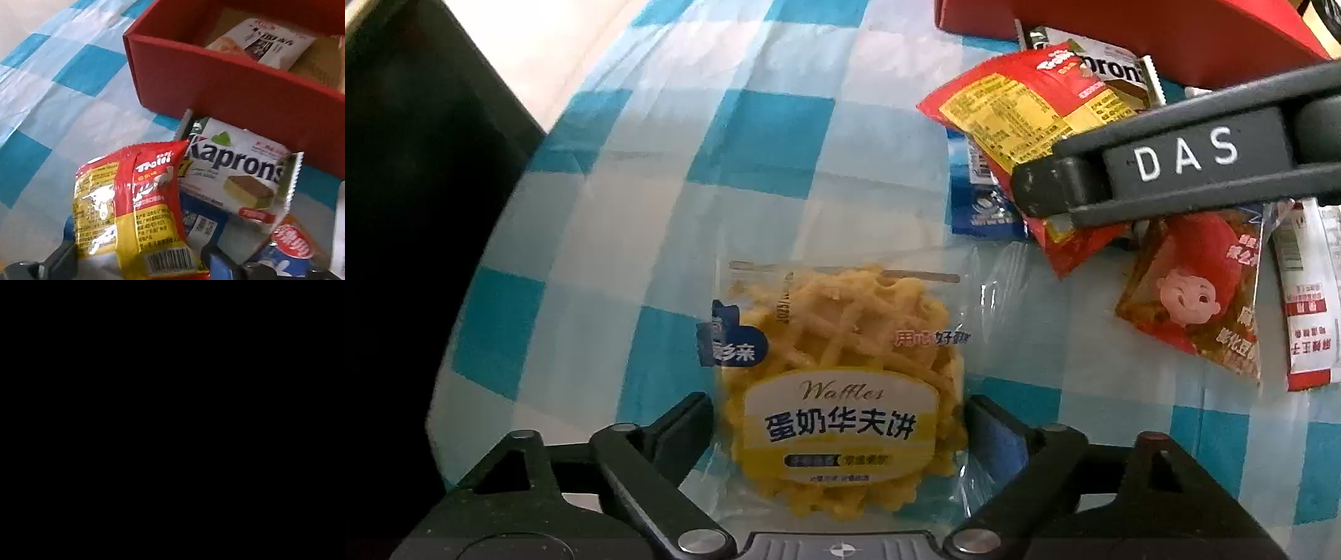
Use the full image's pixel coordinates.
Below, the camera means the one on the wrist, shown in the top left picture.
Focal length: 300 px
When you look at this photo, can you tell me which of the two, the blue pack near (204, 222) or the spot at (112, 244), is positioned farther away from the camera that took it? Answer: The blue pack near (204, 222) is farther.
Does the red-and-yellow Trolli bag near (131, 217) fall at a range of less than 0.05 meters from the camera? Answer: no
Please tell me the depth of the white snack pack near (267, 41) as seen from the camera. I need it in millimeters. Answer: The camera is 244 millimeters from the white snack pack near (267, 41).
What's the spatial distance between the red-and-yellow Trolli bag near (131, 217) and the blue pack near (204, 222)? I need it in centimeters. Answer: It's about 5.6 centimeters.
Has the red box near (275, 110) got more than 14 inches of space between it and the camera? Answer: no
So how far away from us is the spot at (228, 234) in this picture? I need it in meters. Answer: About 0.163 meters.
